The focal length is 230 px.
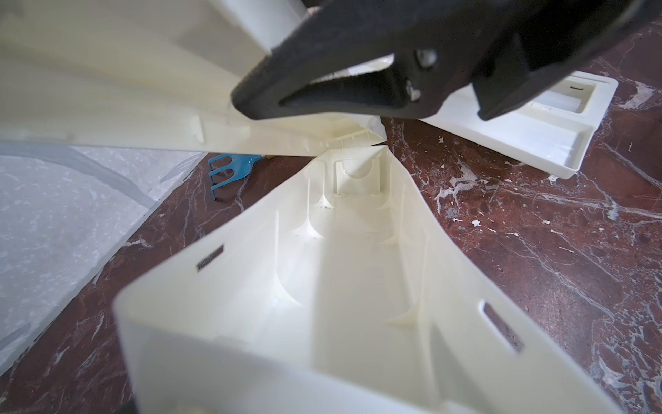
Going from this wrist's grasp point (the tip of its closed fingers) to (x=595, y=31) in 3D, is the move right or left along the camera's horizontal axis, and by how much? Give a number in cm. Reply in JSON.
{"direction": "right", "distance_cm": 5.9}

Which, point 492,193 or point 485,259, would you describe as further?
point 492,193

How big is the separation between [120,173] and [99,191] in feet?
0.14

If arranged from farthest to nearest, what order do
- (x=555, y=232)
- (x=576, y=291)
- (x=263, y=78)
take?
(x=555, y=232) → (x=576, y=291) → (x=263, y=78)

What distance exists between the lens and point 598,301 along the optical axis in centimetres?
25.1

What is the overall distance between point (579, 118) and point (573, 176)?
0.297 ft

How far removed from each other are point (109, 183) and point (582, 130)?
2.228ft

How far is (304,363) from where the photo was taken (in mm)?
98

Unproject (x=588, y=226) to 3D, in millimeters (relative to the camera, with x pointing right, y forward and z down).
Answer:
(319, 285, 24)

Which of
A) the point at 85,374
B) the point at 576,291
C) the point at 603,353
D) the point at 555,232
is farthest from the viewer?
the point at 85,374

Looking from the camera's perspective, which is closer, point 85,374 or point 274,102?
point 274,102

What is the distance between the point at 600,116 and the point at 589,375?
258 mm

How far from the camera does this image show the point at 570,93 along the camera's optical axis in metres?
0.29

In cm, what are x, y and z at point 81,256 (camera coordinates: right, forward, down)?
(-43.2, 40.4, 8.3)

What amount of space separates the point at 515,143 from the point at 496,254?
12.7 cm

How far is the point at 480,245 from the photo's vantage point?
0.980 ft

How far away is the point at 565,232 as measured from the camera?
0.29 meters

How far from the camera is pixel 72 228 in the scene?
380 mm

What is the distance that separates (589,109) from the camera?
0.884 feet

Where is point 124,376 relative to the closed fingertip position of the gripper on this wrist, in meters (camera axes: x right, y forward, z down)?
(-0.274, 0.214, 0.163)

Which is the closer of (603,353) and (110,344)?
(603,353)

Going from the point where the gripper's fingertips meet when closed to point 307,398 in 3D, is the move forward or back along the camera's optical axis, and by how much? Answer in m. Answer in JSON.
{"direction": "back", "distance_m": 0.049}

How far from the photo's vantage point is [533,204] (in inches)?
12.19

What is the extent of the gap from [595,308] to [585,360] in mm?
54

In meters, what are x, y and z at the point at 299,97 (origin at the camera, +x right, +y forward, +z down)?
(-0.011, 0.081, -0.036)

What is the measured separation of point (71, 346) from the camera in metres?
0.34

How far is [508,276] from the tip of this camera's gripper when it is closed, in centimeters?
28.2
